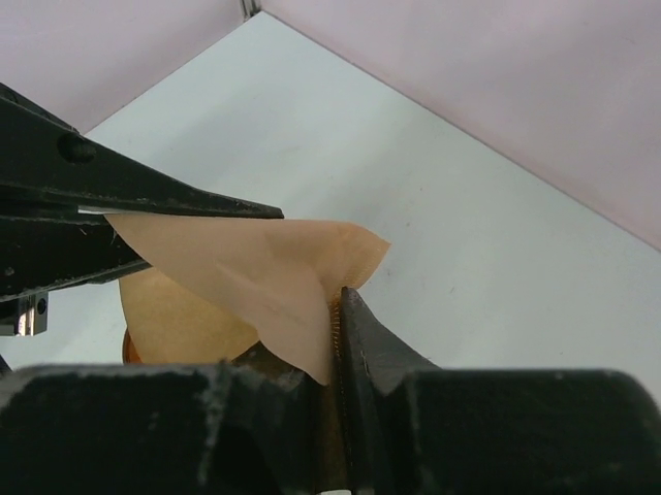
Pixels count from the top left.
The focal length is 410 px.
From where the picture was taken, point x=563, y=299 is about 20.8in away.
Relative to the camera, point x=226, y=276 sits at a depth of 4.8in.
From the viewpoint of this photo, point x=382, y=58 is 26.3in away.
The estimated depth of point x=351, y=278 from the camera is 6.3in.
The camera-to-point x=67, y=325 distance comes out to 21.2in.
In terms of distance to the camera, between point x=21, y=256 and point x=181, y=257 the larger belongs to point x=181, y=257.
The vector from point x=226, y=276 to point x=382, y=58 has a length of 25.4in.
